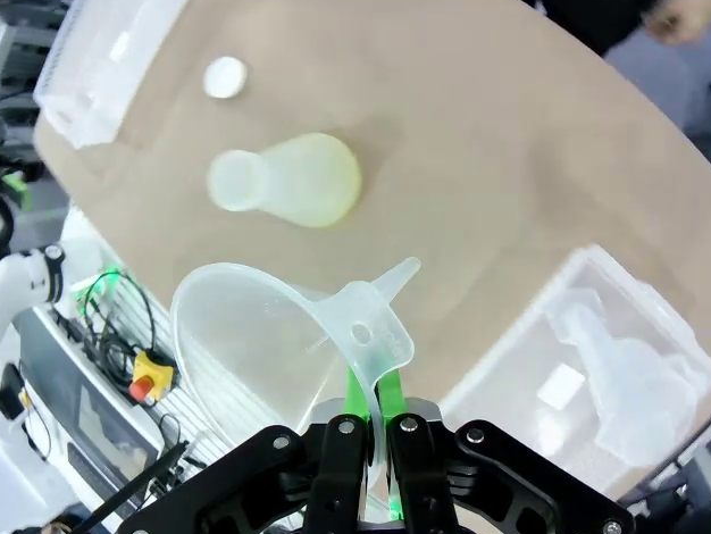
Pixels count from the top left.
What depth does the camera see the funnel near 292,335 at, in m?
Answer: Approx. 0.168 m
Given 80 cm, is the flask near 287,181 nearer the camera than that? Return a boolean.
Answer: True
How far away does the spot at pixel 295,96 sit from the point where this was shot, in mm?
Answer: Approx. 450 mm
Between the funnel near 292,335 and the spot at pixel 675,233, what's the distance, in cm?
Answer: Approx. 41.5 cm
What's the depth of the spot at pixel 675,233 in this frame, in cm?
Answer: Approx. 34.6 cm
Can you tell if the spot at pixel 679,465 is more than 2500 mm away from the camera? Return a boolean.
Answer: False
